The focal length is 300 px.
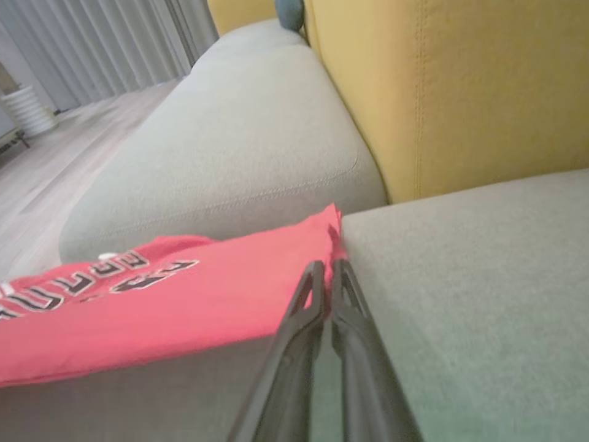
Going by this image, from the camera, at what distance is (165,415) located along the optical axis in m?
0.184

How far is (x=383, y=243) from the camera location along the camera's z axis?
0.263 m

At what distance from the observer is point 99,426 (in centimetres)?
18.7

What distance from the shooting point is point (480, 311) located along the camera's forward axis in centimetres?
18.4

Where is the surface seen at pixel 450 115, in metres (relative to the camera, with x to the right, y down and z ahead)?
(0.180, -0.123, 0.343)

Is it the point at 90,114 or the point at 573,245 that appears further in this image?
the point at 90,114

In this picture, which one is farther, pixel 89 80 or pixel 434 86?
pixel 89 80

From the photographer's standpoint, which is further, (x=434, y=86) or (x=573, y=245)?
(x=434, y=86)

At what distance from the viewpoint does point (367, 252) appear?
10.13 inches

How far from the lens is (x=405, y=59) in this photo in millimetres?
336

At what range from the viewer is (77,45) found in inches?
124.13

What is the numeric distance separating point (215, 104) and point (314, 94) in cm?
23.9

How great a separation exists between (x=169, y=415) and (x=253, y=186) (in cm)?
33.8

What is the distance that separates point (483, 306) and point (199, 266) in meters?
0.204

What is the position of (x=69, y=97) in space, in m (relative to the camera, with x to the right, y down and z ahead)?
(-2.344, -1.285, 3.428)

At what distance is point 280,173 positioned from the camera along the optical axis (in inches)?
18.78

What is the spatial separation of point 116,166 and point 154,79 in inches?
126.66

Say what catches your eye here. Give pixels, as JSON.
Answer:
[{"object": "garment", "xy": [177, 301]}]
